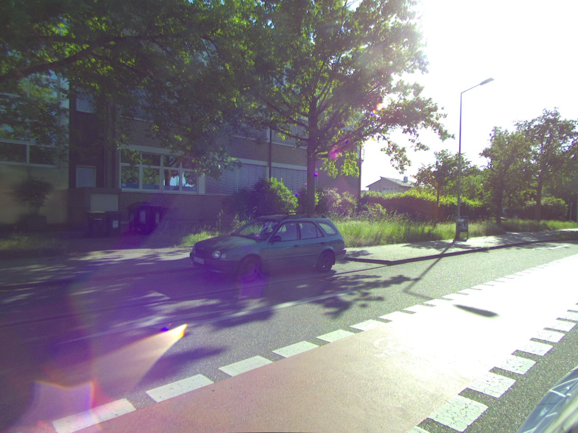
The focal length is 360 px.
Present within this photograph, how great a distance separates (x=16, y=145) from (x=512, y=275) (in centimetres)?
2156

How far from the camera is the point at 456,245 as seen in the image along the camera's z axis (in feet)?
53.4

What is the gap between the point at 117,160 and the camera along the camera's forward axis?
719 inches

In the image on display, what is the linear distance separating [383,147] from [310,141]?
16.7ft

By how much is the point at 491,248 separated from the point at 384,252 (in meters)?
6.73

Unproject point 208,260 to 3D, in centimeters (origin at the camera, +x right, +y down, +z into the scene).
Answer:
(-170, 90, 751)

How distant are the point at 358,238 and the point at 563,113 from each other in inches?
1433

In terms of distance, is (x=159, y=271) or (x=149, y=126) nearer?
(x=159, y=271)

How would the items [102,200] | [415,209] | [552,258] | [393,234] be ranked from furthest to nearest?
[415,209], [393,234], [102,200], [552,258]

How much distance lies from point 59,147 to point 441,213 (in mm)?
26866

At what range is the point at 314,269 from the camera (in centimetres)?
952

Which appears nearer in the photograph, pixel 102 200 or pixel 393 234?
pixel 102 200

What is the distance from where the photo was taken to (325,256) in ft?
30.8

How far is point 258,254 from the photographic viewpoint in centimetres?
805

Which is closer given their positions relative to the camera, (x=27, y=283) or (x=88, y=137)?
(x=27, y=283)

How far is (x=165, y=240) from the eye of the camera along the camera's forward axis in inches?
502

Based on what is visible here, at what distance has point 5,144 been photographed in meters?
17.2

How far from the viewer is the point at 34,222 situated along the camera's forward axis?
548 inches

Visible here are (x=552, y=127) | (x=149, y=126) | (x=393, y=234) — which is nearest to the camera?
(x=149, y=126)

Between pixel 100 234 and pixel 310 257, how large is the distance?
9.59 m

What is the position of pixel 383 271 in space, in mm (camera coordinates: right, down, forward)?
(2512, 1409, 9725)

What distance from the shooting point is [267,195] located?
17833mm

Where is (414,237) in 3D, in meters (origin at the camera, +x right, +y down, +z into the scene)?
(6.14, 1.01, 17.88)
